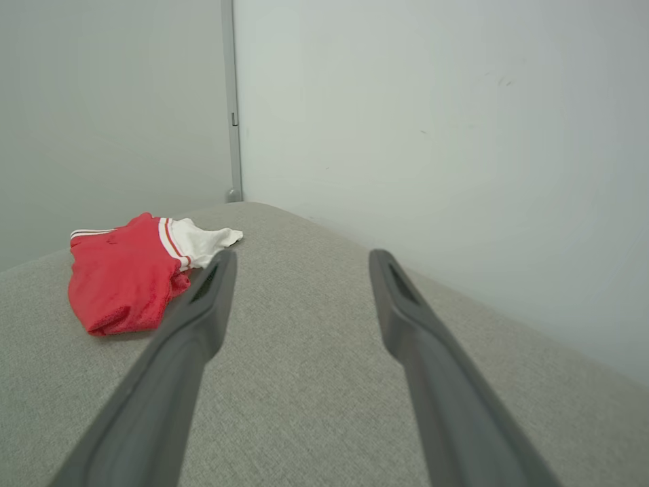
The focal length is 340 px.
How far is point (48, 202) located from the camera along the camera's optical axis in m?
0.650

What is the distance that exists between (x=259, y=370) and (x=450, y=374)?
0.254m

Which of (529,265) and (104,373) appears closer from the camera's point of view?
(104,373)

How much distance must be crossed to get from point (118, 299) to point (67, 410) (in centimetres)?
10.0

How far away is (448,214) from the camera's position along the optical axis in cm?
59.9

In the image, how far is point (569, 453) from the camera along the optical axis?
261mm

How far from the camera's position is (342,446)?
0.245 metres

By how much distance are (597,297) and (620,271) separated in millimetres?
49

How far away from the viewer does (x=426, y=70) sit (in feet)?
1.811

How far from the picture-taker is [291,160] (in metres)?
0.826

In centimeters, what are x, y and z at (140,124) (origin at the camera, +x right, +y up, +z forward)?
(-43.3, 28.0, 73.8)

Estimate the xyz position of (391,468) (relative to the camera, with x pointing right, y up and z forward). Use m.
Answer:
(0.047, -0.158, 0.235)

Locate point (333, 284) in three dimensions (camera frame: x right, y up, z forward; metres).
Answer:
(0.011, -0.052, 0.422)

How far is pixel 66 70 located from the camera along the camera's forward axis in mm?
600

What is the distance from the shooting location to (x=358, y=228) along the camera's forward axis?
745mm

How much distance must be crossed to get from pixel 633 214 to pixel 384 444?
436 mm

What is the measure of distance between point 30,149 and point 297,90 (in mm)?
566

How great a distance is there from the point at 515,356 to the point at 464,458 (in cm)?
35.1

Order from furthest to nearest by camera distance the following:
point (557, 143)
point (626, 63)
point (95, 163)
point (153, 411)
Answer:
point (95, 163) → point (557, 143) → point (626, 63) → point (153, 411)

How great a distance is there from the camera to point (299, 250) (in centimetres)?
49.3

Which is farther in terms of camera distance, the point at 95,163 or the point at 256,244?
the point at 95,163

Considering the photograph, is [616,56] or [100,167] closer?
[616,56]

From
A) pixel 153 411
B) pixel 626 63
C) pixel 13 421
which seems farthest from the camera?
pixel 626 63
